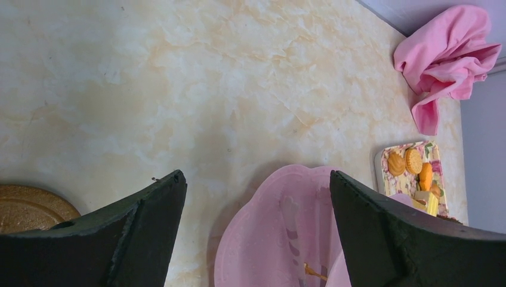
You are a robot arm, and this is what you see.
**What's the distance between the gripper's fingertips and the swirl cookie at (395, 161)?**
37.6 cm.

